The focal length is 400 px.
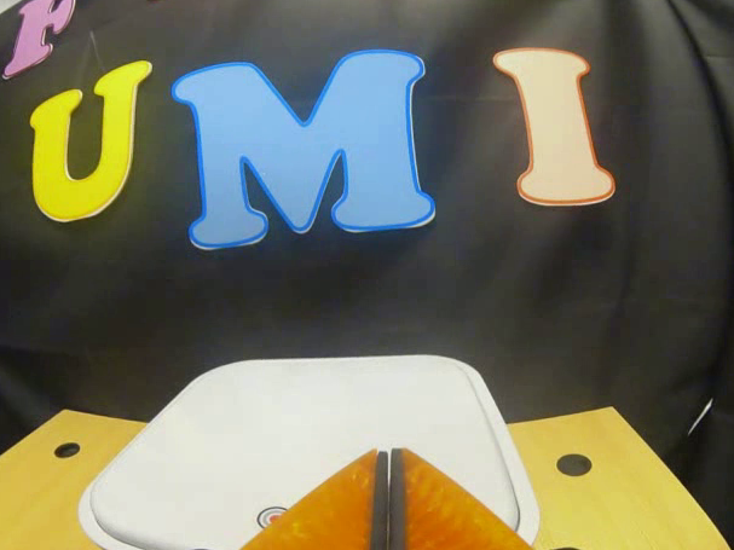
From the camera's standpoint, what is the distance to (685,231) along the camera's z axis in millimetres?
499

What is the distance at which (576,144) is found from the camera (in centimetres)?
48.5

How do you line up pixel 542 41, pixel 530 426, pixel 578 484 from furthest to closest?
pixel 530 426, pixel 542 41, pixel 578 484

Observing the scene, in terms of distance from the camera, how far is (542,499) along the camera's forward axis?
0.39 meters

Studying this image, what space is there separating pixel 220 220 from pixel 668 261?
702 mm

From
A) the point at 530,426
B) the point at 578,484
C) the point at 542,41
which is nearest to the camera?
the point at 578,484

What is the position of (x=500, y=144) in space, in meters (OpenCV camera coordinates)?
(0.180, -0.207, 0.489)

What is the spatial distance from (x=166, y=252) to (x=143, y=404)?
1.031ft

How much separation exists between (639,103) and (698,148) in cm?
15.0

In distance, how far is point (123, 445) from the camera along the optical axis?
0.50 m

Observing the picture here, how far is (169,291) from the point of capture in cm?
52.2

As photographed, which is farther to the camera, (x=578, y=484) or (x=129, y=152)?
(x=129, y=152)

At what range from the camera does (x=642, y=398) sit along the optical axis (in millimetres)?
564

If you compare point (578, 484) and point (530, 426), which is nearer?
point (578, 484)

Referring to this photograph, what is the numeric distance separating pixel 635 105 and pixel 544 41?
0.630ft

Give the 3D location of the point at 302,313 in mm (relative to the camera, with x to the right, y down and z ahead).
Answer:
(-88, 60, 529)

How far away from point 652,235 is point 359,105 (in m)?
0.51

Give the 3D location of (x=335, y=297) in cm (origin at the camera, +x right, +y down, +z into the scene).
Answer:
(-4.3, 3.5, 52.5)

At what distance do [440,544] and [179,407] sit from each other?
20.8 centimetres

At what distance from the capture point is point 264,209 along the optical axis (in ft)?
1.62

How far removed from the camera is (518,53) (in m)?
0.46

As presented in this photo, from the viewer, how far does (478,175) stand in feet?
1.63
